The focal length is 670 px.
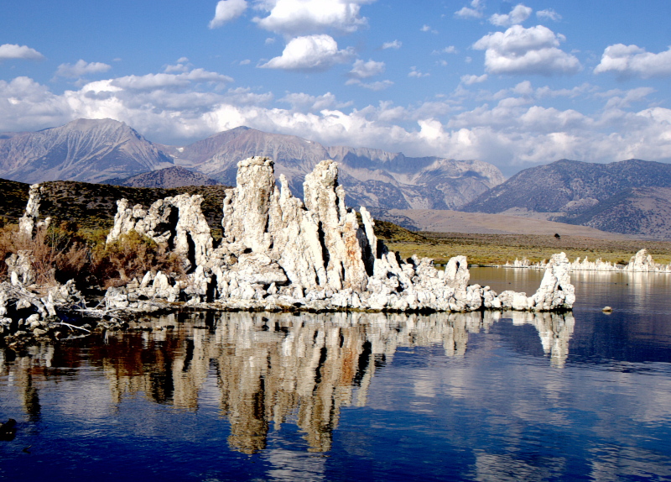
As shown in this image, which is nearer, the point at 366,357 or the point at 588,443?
the point at 588,443

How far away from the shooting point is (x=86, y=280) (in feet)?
229

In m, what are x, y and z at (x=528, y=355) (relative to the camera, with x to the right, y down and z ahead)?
(13.44, 7.96, 46.75)

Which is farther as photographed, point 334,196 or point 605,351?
point 334,196

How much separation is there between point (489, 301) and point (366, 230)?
16.1 meters

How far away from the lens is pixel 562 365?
43.6 metres

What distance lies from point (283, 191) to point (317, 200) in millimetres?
3959

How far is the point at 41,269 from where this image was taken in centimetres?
6269

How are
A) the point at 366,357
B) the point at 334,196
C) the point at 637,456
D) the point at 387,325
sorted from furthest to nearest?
the point at 334,196 > the point at 387,325 > the point at 366,357 > the point at 637,456

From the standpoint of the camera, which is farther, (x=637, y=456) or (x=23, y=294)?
(x=23, y=294)

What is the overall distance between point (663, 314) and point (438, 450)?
5383cm

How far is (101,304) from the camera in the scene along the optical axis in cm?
6094

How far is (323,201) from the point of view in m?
76.4

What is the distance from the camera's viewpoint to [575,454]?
27422mm

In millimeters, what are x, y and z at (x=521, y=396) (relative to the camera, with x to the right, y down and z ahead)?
(9775, 8186, 35375)

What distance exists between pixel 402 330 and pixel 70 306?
27629 millimetres

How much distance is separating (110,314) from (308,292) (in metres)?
20.9

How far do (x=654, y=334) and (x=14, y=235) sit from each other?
6053 centimetres

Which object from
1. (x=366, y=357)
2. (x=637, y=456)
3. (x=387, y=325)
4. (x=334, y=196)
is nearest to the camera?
(x=637, y=456)

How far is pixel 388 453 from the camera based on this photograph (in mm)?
27109

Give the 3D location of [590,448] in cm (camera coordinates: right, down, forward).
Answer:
(1065, 866, 2805)

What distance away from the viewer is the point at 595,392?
120 feet

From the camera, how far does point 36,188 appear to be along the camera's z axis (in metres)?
74.0
